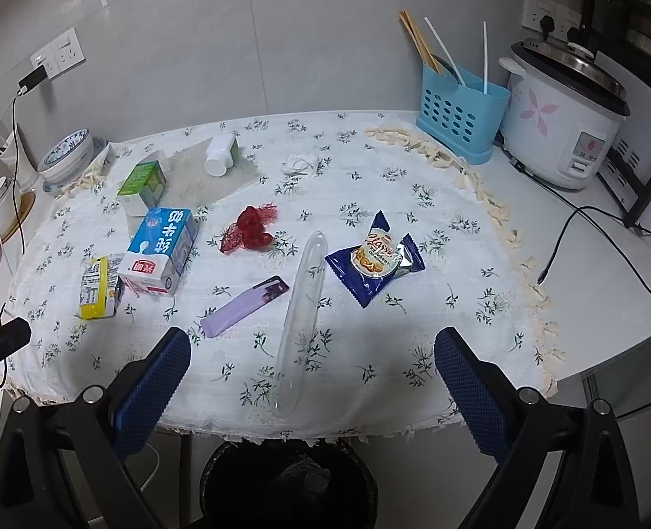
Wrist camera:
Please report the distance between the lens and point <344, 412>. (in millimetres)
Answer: approximately 252 mm
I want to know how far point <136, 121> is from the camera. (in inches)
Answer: approximately 20.5 in
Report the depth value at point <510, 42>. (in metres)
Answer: approximately 0.390 m
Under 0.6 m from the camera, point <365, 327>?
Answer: yes
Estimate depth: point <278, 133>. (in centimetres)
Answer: approximately 51.2 cm
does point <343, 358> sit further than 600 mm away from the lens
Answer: no
